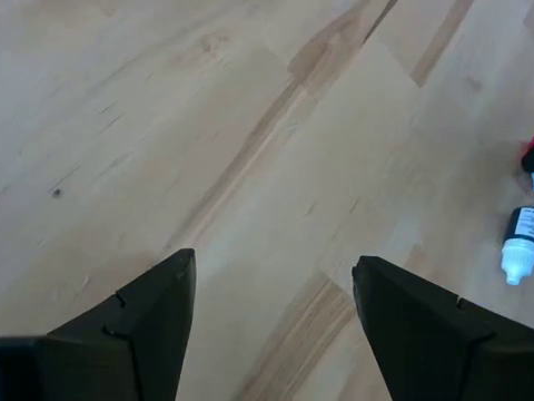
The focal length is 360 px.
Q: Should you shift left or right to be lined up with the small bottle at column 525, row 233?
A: right
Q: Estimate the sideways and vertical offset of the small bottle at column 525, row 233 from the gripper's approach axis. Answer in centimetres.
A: right by 15.2, down by 3.1
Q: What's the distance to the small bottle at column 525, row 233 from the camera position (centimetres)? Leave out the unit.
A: 20.7
